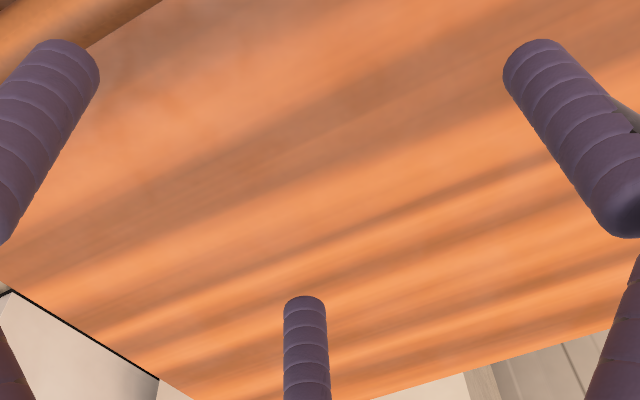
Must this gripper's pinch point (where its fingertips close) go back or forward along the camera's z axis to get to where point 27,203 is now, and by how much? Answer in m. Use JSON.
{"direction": "back", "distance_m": 0.051}

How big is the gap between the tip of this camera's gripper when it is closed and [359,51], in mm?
76

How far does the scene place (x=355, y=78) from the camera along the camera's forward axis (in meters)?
0.194

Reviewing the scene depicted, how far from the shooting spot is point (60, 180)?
8.68 inches

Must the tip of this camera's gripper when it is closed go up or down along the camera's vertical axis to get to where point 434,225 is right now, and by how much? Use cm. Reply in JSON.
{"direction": "down", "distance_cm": 2.1}

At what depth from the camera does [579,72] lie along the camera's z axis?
0.096m

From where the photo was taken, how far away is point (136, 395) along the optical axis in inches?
73.84

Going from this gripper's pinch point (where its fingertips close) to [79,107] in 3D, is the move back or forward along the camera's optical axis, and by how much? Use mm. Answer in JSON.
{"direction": "back", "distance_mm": 33}

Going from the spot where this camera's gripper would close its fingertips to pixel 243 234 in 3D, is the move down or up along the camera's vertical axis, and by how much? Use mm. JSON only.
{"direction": "down", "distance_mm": 25}

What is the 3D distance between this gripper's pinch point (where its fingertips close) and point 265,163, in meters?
0.093

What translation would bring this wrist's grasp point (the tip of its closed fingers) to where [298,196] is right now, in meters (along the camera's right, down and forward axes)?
(-0.006, 0.007, 0.104)

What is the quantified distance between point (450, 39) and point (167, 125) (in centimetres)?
11.5

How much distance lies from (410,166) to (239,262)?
0.102m

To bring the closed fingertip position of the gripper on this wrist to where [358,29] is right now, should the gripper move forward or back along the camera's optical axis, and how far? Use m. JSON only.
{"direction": "forward", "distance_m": 0.051}

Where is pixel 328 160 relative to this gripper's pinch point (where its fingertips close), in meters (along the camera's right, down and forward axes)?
(0.008, -0.009, 0.091)

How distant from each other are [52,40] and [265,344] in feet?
0.819

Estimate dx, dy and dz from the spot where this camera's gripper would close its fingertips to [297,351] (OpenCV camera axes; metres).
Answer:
(-0.003, 0.053, 0.019)

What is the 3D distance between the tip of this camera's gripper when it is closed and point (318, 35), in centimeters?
7.3

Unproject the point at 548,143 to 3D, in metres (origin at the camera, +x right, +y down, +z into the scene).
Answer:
(0.042, -0.010, 0.093)

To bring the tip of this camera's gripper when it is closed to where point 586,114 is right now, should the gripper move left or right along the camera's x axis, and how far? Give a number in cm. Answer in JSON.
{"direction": "right", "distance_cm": 4.9}
